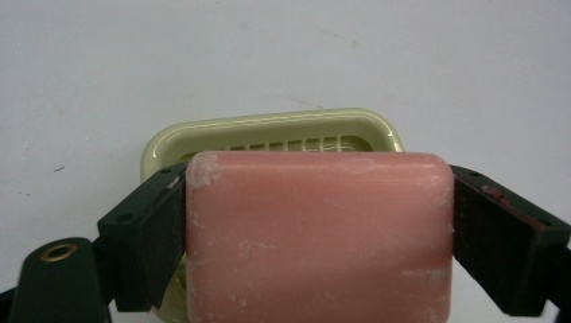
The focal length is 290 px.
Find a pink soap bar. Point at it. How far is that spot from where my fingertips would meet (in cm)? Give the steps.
Where the fingertips would meet: at (310, 181), depth ≈ 11.4 cm
Pink soap bar: at (319, 228), depth ≈ 7.5 cm
Ahead = object depth − fingertip depth = 7.5 − 11.4 = -3.9 cm
Right of the fingertips ≈ -0.1 cm
Down from the fingertips ≈ 1.0 cm
Straight-line distance = √(ahead² + right² + down²) = √((-3.9)² + (-0.1)² + 1.0²) = 4.0 cm
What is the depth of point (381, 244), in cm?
7.6
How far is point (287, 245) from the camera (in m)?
0.075
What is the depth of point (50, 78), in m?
0.167
